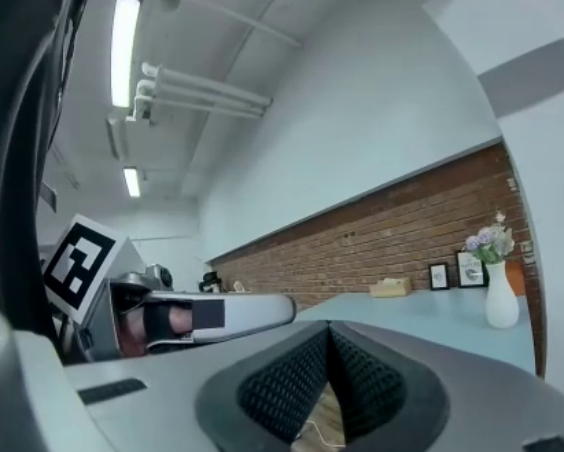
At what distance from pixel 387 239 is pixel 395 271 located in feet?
0.702

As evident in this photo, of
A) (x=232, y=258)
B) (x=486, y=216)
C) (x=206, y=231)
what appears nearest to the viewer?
(x=486, y=216)

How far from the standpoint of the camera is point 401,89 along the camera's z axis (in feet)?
2.999

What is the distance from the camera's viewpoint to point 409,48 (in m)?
0.821

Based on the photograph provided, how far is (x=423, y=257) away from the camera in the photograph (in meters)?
1.017

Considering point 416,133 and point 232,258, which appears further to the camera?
point 232,258

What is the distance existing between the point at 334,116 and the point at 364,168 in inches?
19.92

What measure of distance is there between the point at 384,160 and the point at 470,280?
0.818 meters

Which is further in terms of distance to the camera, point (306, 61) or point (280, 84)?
point (280, 84)

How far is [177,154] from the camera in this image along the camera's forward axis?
352.7cm

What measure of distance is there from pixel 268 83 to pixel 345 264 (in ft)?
7.180

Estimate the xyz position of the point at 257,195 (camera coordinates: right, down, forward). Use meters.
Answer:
(-0.294, -0.350, 2.446)

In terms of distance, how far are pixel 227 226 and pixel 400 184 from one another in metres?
2.821

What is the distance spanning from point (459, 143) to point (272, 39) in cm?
199.7

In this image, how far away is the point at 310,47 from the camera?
5.048 ft

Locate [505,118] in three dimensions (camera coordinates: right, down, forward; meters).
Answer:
(0.880, -0.444, 0.469)

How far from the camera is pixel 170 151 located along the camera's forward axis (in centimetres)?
340.0

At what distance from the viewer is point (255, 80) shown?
2.168 metres

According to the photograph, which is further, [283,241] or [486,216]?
[283,241]

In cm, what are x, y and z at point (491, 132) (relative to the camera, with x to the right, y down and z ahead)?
(89.7, -41.7, 56.3)

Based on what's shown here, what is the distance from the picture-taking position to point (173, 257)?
16.438 ft

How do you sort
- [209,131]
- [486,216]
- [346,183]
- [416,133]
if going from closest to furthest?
[486,216], [416,133], [346,183], [209,131]

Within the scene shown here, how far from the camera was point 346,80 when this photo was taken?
124.3 cm
